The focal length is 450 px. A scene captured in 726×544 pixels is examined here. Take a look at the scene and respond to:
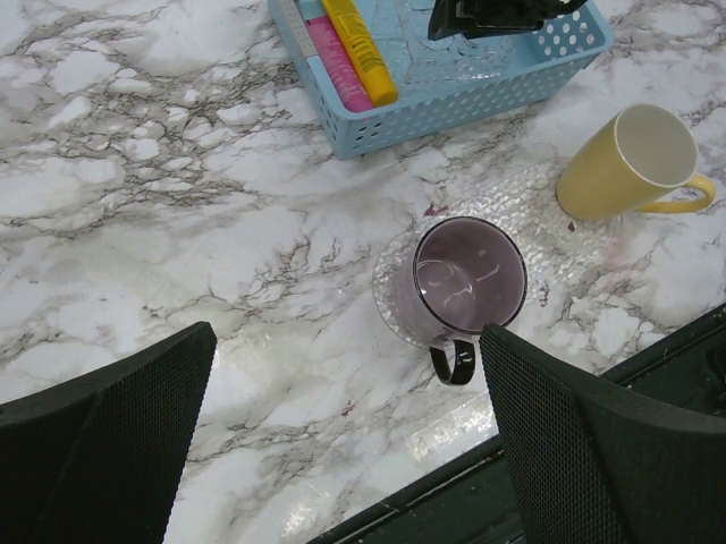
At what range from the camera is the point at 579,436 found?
82mm

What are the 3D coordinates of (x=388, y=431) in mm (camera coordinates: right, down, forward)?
(18, 128, 371)

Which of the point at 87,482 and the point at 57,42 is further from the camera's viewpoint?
the point at 57,42

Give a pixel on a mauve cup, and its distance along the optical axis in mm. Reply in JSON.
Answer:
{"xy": [467, 278], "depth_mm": 401}

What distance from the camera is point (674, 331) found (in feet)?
1.473

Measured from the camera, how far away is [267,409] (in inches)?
14.08

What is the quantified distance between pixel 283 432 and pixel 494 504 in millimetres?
187

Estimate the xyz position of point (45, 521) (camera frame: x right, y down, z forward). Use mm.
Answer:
(-53, 41, 73)

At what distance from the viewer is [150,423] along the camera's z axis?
0.350 ft

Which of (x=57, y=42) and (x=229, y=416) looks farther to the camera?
(x=57, y=42)

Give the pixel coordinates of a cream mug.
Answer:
(635, 159)

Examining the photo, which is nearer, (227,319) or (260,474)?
(260,474)

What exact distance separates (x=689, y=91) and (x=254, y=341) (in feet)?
1.954

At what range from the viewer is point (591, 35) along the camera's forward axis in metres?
0.436

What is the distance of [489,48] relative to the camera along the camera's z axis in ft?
1.634

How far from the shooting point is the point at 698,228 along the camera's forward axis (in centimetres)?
49.0

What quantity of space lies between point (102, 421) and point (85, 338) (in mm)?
310

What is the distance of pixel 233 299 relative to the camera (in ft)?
1.233

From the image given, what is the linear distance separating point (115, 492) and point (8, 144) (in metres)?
0.412
